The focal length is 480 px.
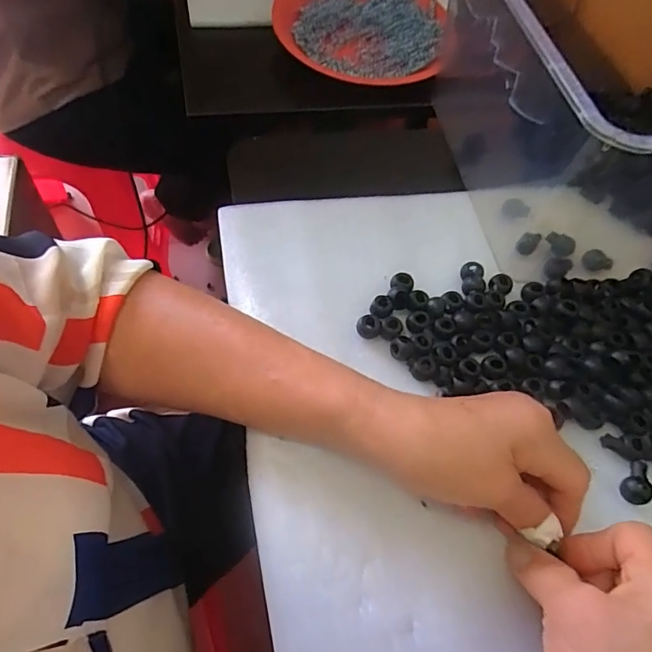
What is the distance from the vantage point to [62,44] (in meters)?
0.643

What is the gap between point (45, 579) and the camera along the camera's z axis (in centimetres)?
20.2

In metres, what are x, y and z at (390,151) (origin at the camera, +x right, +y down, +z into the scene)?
(0.066, -0.180, 0.520)

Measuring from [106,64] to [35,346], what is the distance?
589 mm

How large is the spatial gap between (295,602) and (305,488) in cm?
6.4

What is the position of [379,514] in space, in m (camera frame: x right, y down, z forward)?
(0.032, 0.118, 0.294)

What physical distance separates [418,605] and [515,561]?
0.059 meters

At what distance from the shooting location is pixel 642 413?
34.1cm

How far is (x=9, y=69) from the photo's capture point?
2.163 feet

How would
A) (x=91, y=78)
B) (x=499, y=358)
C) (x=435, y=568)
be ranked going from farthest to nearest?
(x=91, y=78), (x=499, y=358), (x=435, y=568)

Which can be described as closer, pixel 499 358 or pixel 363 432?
pixel 363 432

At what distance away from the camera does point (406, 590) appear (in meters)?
0.273

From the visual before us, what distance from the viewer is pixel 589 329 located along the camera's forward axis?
37.2 centimetres

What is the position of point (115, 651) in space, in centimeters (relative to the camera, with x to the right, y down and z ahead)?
(-11.5, 17.8, 24.6)

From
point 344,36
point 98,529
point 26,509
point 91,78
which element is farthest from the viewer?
point 91,78

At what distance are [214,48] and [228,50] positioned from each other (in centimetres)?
1.7

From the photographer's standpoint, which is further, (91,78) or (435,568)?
(91,78)

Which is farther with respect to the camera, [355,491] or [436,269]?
[436,269]

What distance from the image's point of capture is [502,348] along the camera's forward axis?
356 millimetres

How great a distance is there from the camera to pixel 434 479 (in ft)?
0.833

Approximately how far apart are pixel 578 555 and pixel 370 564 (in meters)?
0.111

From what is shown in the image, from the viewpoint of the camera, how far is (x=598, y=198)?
45.2cm

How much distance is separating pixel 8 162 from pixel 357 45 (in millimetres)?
572
